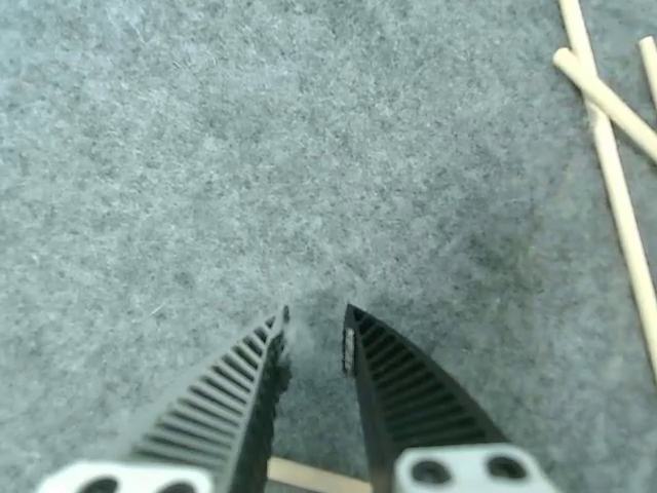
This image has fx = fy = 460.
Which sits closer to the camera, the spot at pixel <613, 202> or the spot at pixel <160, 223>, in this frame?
the spot at pixel <160, 223>
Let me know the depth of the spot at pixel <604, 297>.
around 6.2 in
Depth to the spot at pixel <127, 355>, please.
around 5.2 in
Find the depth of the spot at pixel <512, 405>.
around 5.8 in
